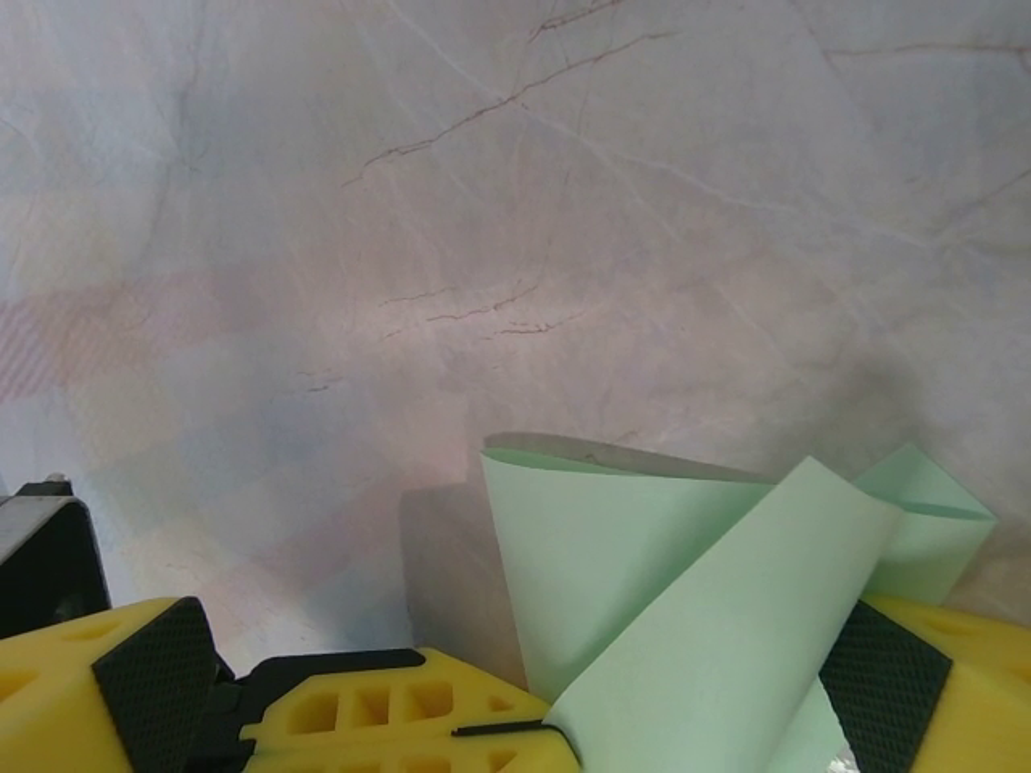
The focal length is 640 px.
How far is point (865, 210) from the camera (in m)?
0.072
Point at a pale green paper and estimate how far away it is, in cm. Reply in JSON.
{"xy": [699, 688], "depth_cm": 9.9}
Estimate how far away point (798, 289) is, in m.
0.080
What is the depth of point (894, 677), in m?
0.078
